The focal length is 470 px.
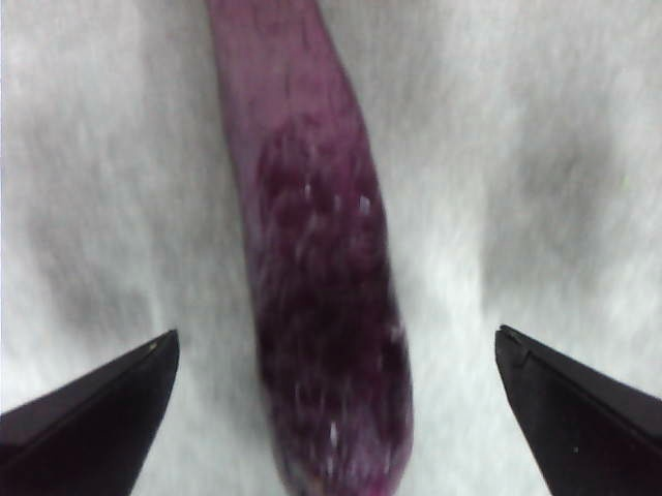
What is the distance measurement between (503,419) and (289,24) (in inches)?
5.33

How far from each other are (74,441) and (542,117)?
0.480ft

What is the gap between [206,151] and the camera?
0.475 ft

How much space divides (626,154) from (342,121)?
93 millimetres

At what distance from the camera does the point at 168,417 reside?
0.154 m

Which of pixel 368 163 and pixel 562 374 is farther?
pixel 368 163

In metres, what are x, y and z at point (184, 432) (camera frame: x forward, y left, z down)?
(0.155, 0.051, 0.060)

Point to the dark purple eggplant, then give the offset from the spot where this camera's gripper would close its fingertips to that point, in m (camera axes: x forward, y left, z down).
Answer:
[322, 311], offset (-0.019, 0.004, -0.012)

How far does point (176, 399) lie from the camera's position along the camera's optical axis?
15.3 centimetres

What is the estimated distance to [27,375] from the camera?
152mm

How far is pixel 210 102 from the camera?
0.470ft

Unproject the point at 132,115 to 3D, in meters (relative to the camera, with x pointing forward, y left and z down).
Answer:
(0.143, 0.063, -0.041)

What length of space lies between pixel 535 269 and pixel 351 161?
7.4 centimetres

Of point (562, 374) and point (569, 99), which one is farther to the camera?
point (569, 99)

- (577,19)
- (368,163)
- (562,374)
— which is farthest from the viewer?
(577,19)

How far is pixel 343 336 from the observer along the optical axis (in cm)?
11.4

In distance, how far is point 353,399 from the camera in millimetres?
115

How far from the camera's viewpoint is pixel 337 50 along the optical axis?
0.464 ft
